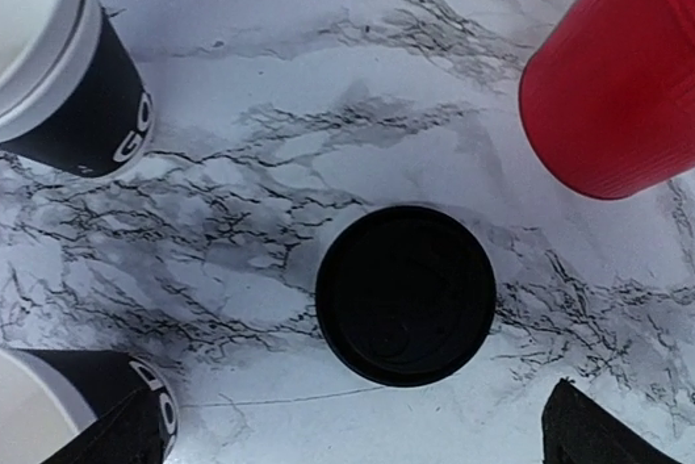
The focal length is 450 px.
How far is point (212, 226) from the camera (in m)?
0.224
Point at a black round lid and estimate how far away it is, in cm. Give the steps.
Position in the image: (406, 284)
Edges: (317, 296), (495, 296)
Apparent span = 495 - 317 = 178 px
True span ~ 8.5 cm
Distance = focal length * true span / apparent span = 450 * 8.5 / 178 = 21.5 cm
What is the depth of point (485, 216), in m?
0.229
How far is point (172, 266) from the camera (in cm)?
21.9
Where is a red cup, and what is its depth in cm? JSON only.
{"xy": [652, 80], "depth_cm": 13.6}
